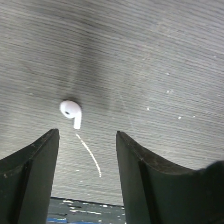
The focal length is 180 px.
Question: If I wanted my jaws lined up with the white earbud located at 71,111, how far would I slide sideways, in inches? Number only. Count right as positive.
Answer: -0.5

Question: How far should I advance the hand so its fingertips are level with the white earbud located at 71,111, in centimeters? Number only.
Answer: 2.0

